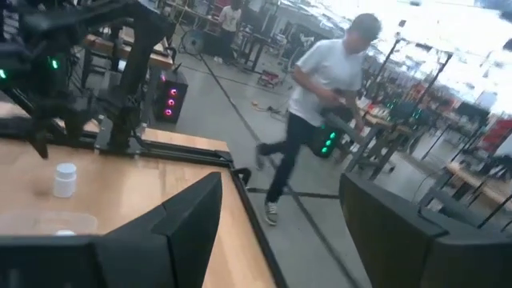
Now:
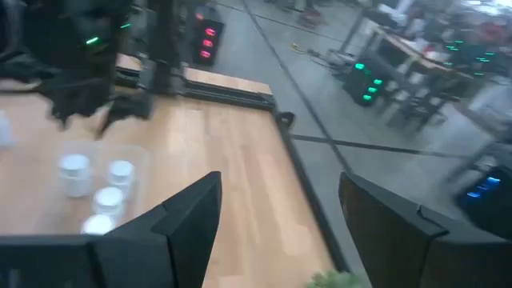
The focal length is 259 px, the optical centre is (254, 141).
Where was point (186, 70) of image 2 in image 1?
[145, 130]
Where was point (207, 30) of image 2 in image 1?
[171, 91]
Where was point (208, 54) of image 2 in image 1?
[170, 112]
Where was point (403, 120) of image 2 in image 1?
[357, 170]
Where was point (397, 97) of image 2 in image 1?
[350, 149]
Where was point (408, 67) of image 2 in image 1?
[356, 122]
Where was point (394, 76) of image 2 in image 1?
[346, 130]
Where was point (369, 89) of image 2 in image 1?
[326, 142]
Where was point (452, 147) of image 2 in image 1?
[404, 193]
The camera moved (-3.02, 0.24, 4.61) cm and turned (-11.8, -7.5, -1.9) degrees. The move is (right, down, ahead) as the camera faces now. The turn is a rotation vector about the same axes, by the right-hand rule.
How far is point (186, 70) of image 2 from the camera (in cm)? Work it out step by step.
In image 1: (145, 130)
Lens distortion: small
With the camera's turn undone = (145, 130) rotated by (11.8, 7.5, 1.9) degrees = (182, 74)
Disparity in x = 182 - 186 = -4 px, too small to triangulate
Depth by eye ≈ 89.6 cm
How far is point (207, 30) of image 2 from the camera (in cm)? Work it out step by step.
In image 1: (171, 91)
Lens distortion: small
With the camera's turn undone = (171, 91) rotated by (11.8, 7.5, 1.9) degrees = (206, 33)
Disparity in y = 33 - 30 = 3 px, too small to triangulate
Depth by eye ≈ 268.9 cm
